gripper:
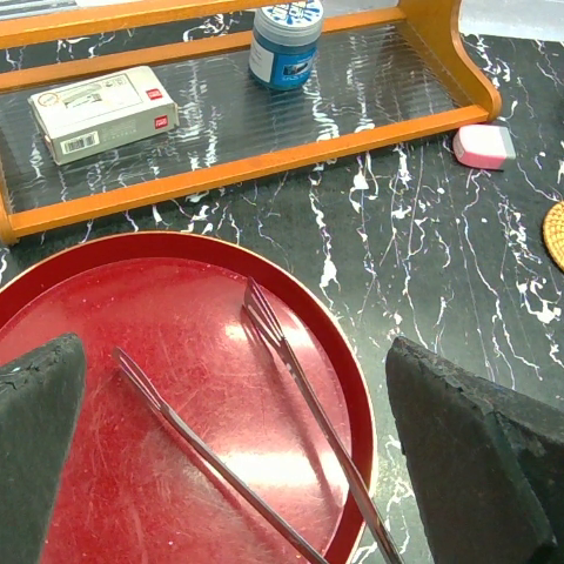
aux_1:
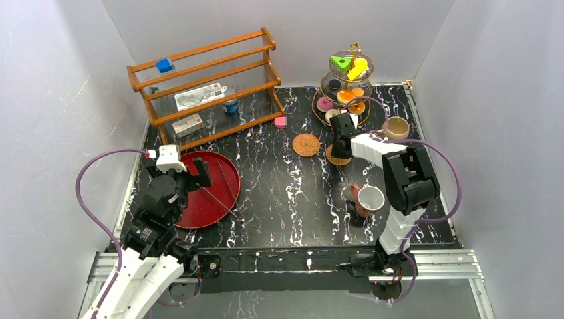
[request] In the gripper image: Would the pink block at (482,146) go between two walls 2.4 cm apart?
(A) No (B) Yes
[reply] (A) No
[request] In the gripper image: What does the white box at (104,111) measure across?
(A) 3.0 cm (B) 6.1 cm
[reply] (B) 6.1 cm
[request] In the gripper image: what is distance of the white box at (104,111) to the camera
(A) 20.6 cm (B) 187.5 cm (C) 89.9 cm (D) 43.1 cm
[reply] (D) 43.1 cm
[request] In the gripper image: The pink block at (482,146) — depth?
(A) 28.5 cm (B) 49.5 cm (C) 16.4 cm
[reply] (B) 49.5 cm
